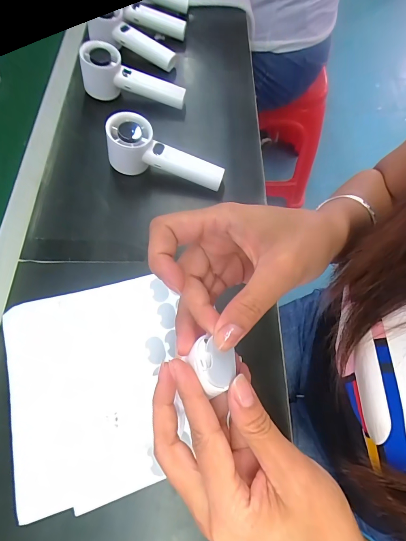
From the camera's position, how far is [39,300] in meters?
0.33

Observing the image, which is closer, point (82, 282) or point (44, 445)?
point (44, 445)

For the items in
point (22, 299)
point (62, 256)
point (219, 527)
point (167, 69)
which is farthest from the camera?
point (167, 69)

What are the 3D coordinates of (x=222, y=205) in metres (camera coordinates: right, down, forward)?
(0.012, -0.039, 0.182)

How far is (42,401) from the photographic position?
30.6 cm

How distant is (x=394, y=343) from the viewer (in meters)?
0.20

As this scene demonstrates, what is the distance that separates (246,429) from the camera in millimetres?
163

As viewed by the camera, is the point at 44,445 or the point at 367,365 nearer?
the point at 367,365

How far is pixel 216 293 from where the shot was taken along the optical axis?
0.22 metres

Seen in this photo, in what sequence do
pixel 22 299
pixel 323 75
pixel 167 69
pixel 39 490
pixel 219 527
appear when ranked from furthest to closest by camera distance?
pixel 323 75
pixel 167 69
pixel 22 299
pixel 39 490
pixel 219 527

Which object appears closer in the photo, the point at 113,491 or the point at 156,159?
the point at 113,491

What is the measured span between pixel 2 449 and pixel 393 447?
0.32 meters

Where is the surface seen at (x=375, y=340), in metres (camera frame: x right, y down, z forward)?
(0.118, 0.048, 0.208)

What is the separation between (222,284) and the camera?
0.22 m

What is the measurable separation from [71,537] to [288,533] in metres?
0.22

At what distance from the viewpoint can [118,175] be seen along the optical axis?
0.42 m

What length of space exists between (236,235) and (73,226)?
0.918 ft

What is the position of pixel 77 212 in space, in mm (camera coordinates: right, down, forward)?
(-162, -75, 394)

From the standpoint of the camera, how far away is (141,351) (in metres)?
0.33

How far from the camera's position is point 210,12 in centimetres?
53.1

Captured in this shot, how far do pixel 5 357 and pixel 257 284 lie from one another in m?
0.28

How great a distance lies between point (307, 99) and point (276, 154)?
58.0cm

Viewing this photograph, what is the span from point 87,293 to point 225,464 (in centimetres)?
25.4
